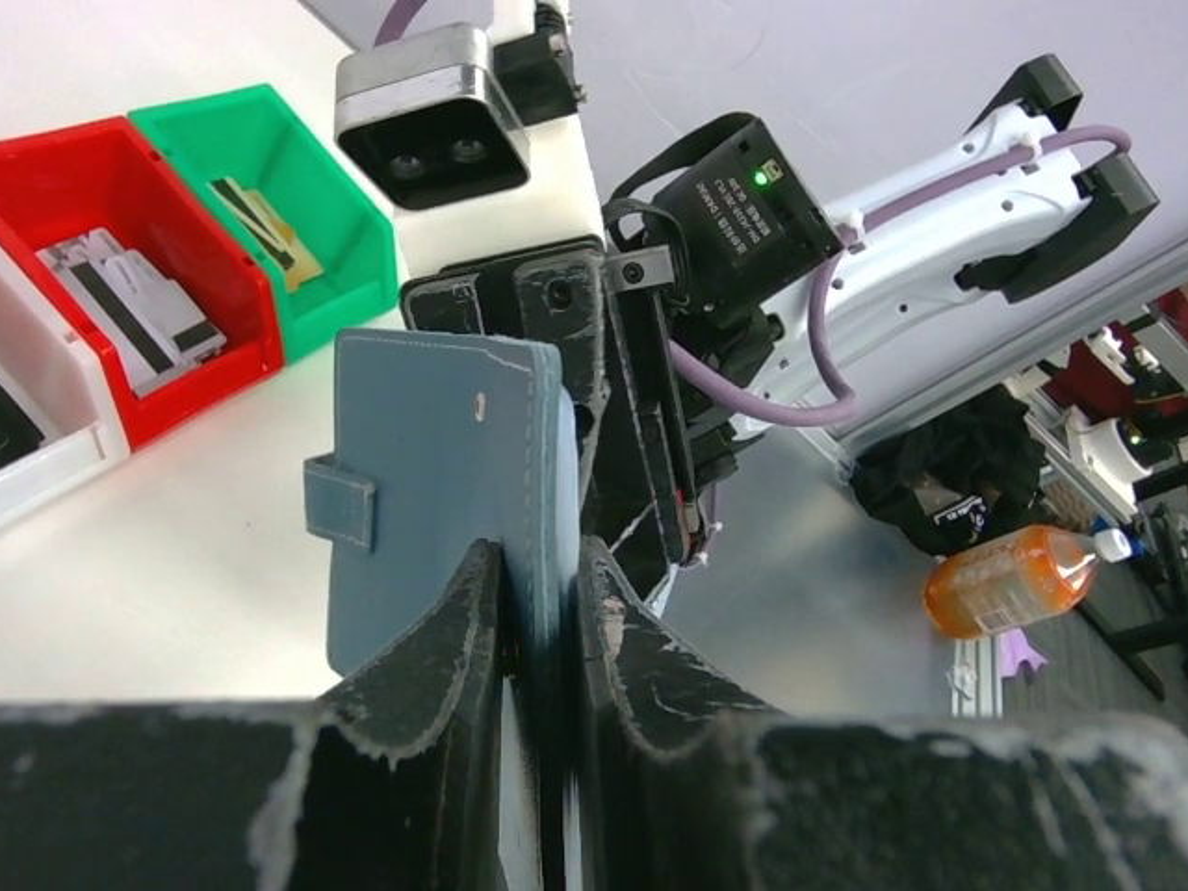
Which vertical edge of the picture, right or left, is furthest from the orange bottle at 1016,580?
Answer:
left
If someone looks at this photo as it is, which side, right or left, should they search for the orange bottle at 1016,580?
Answer:
right
